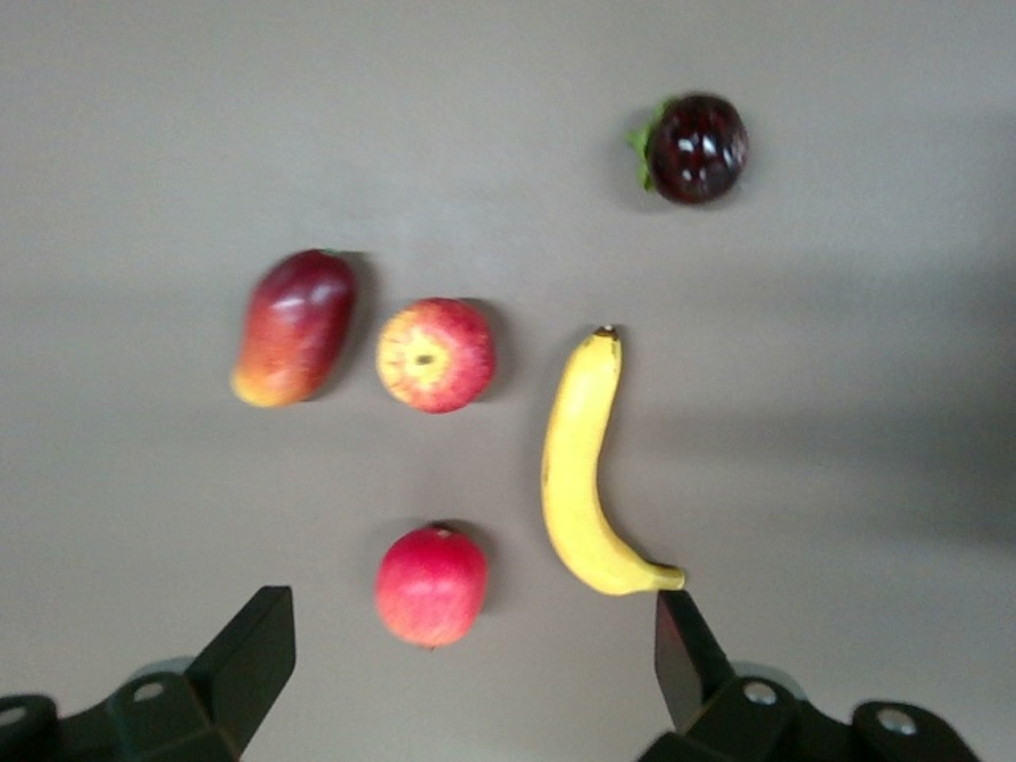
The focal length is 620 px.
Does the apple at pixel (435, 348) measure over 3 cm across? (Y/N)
Y
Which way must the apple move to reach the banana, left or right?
right
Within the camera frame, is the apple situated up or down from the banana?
up
